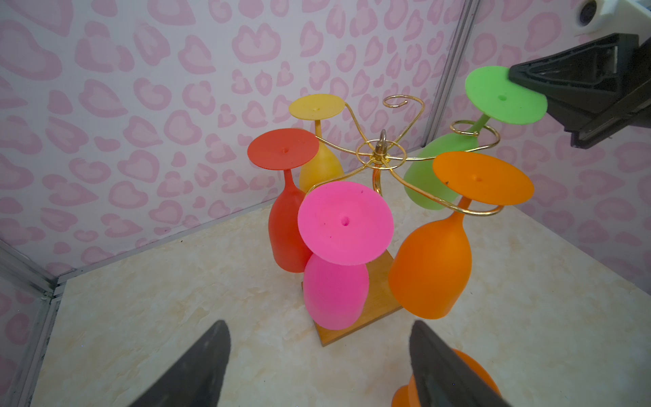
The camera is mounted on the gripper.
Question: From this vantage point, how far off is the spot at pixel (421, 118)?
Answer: 0.82 m

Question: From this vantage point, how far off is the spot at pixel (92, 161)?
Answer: 0.45 m

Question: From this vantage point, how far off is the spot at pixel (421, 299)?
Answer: 0.26 m

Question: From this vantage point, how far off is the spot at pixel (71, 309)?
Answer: 0.48 m

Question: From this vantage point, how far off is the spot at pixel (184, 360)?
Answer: 0.07 m

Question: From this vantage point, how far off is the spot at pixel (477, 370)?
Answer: 0.25 m

